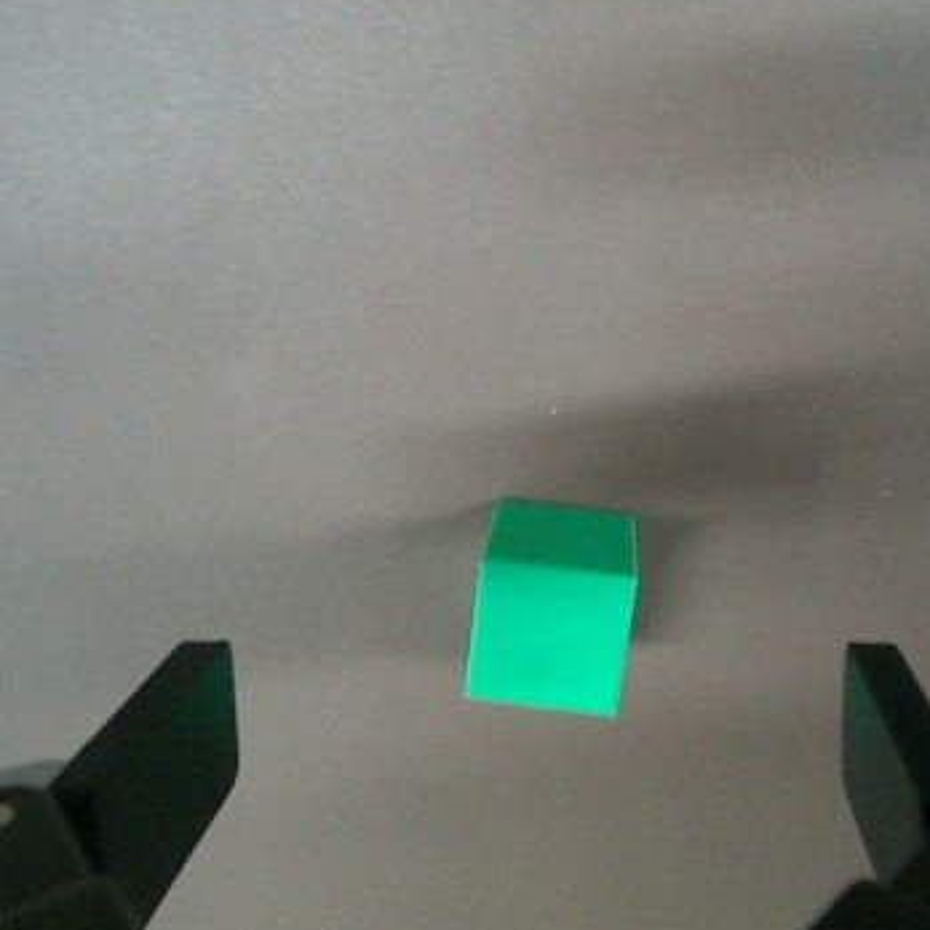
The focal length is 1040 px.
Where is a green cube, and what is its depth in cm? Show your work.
Pixel: (559, 567)
Edges: (541, 705), (567, 509)
Span in the image = sqrt((567 - 541)**2 + (705 - 509)**2) = 198 px
Actual span ~ 4.4 cm
Depth = focal length * actual span / span in the image = 1040 * 4.4 / 198 = 23.1 cm
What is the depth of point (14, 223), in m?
0.24
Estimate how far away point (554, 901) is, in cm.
27.2
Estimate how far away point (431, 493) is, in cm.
25.0
